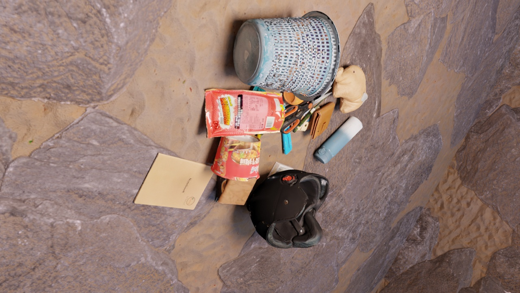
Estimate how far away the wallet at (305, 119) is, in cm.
125.2
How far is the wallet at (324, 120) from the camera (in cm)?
128.5
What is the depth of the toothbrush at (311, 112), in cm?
122.7
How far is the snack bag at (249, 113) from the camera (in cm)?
97.3
